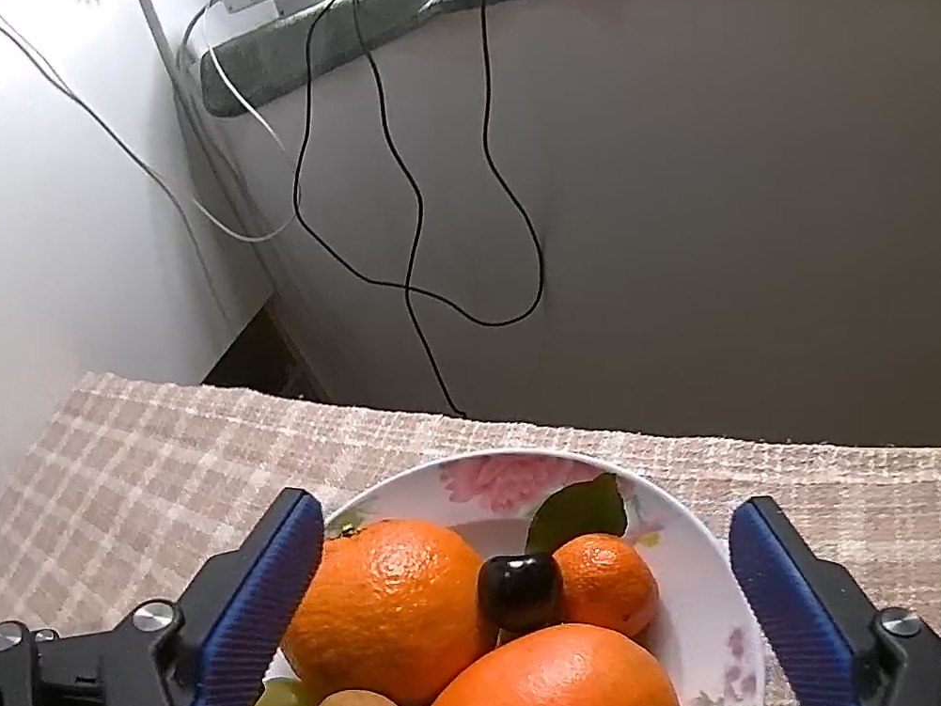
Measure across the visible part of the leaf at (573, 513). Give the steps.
Actual span ≈ 3.2 cm
Opposite edges: (530, 524), (622, 502)
Apparent span = sqrt((622 - 530)^2 + (524 - 502)^2) = 95 px
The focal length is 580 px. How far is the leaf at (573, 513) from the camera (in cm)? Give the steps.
Depth = focal length * actual span / apparent span = 580 * 3.2 / 95 = 19.5 cm
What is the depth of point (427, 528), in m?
0.171
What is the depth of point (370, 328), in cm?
69.8
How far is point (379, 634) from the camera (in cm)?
13.9
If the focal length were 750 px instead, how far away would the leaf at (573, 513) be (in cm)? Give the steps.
Depth = focal length * actual span / apparent span = 750 * 3.2 / 95 = 25.3 cm
